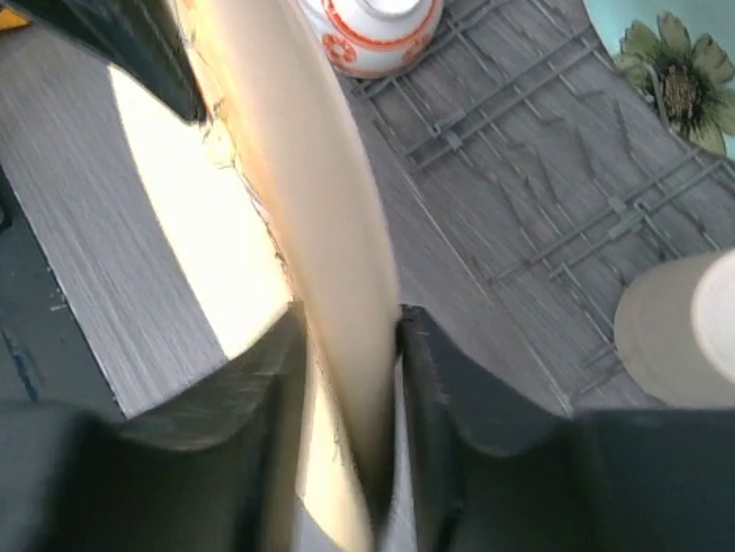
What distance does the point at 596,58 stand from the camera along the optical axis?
1.382 ft

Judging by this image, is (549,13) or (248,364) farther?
(549,13)

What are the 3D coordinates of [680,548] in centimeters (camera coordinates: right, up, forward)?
(1.5, -1.3, 3.0)

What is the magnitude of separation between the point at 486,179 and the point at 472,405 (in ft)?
1.163

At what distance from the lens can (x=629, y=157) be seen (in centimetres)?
40.0

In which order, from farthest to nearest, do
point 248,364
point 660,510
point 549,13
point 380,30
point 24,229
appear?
point 24,229 > point 549,13 > point 380,30 > point 248,364 > point 660,510

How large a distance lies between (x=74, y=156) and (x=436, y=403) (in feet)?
1.740

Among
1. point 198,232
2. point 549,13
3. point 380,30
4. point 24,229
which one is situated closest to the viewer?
point 198,232

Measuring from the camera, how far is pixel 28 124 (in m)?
0.551

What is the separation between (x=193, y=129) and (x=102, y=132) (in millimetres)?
359

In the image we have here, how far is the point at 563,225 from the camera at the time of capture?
0.403m

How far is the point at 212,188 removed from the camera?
22.6 cm

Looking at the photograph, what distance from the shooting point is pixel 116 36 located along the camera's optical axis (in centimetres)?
18.3

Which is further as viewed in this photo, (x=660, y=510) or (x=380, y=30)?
(x=380, y=30)

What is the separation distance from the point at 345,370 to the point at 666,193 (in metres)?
0.341

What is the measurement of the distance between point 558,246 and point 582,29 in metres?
0.161

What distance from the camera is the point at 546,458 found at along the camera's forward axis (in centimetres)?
4.1

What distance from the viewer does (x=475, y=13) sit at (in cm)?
45.5

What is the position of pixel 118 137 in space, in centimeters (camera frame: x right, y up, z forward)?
(-21.3, 11.8, 51.6)

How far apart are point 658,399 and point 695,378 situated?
0.098 metres

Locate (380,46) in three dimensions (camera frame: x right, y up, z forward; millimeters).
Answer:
(8, 154, 405)

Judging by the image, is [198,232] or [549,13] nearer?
[198,232]

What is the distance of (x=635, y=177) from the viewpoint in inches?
15.60
